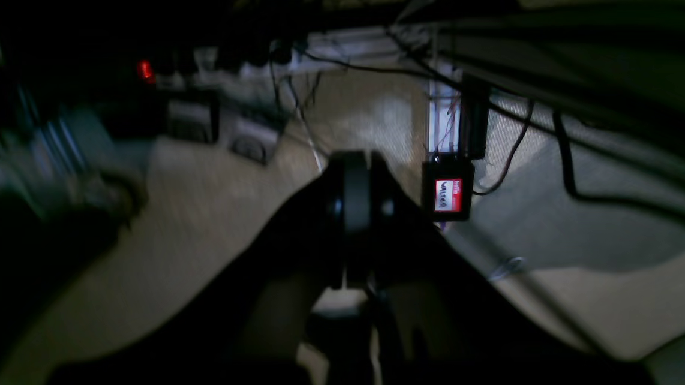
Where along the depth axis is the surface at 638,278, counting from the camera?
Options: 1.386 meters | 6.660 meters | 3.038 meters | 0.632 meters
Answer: 0.632 meters
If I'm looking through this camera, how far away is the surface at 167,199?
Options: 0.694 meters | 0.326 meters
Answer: 0.694 meters
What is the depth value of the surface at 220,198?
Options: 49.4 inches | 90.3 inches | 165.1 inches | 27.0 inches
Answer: 27.0 inches
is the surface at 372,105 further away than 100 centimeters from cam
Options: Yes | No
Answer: No
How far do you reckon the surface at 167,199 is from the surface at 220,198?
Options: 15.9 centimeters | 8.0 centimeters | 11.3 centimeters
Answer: 11.3 centimeters
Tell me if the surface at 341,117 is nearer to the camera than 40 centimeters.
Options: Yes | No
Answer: No
